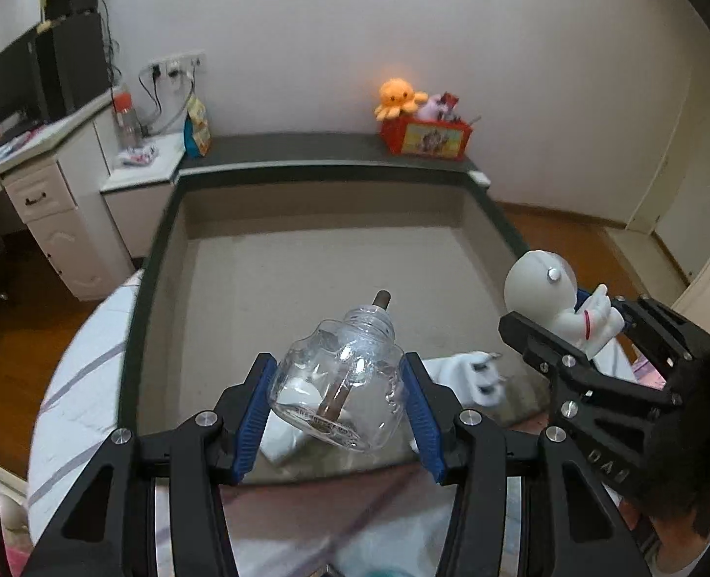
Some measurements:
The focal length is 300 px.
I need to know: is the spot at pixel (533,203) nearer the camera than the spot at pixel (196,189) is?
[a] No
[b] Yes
a
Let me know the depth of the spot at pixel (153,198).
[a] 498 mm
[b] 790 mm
b
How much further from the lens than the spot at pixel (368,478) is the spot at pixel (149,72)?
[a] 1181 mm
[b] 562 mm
b
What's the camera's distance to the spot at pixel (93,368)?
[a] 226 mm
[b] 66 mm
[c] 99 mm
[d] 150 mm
d
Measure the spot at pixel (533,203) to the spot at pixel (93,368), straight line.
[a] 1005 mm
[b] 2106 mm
b
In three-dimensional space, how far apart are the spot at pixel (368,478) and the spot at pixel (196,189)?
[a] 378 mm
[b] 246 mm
b
